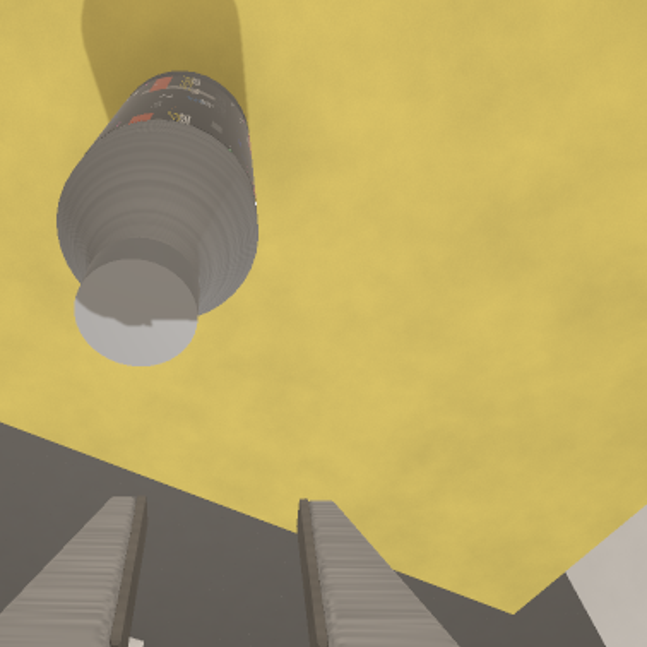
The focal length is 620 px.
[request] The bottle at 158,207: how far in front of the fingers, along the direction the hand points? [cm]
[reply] About 7.1 cm.
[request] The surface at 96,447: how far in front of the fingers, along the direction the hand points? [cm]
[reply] About 22.0 cm.
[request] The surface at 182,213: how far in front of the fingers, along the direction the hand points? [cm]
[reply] About 7.3 cm.
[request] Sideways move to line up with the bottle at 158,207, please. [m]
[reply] 0.018 m to the left.
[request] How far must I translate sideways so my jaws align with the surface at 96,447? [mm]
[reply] 87 mm to the left.
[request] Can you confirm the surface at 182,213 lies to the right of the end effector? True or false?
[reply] False.
